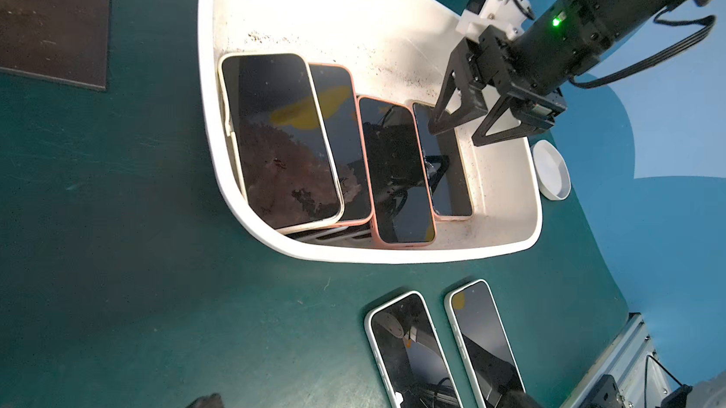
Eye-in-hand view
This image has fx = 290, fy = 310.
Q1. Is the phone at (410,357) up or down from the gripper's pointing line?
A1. Down.

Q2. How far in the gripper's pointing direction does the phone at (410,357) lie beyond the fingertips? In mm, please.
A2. 140 mm.

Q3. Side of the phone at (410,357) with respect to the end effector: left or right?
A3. Right.

